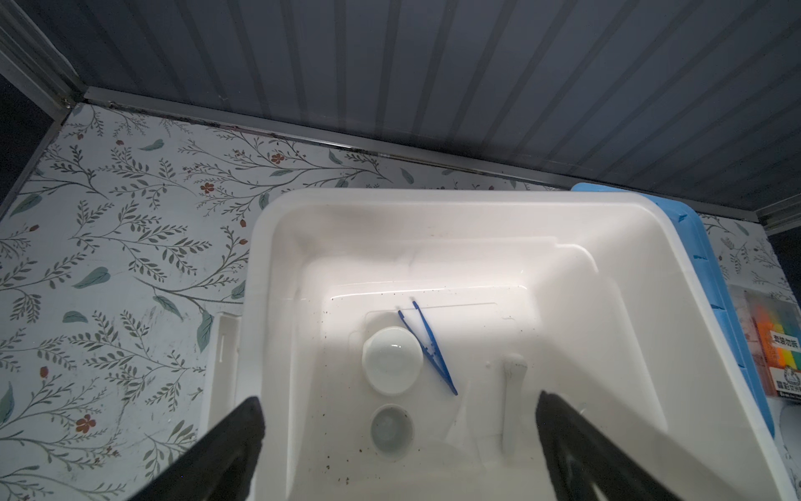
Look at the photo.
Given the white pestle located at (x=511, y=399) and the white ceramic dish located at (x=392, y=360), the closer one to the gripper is the white ceramic dish.
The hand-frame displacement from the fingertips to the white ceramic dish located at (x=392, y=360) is 6 mm left, 146 mm down and 159 mm forward.
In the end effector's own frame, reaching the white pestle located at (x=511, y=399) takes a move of 132 mm right, 204 mm down and 158 mm forward.
